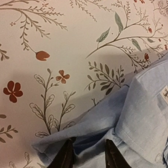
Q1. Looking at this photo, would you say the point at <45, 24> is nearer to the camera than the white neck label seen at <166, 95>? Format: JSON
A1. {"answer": true}

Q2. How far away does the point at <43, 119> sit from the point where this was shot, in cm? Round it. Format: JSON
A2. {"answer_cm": 10}

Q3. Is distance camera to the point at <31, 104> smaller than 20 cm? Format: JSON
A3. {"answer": true}

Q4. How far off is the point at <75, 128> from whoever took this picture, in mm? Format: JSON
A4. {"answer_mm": 100}

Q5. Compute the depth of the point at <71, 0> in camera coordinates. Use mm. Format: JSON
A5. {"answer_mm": 115}

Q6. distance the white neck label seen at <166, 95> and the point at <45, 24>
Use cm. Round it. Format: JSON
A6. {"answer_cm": 16}

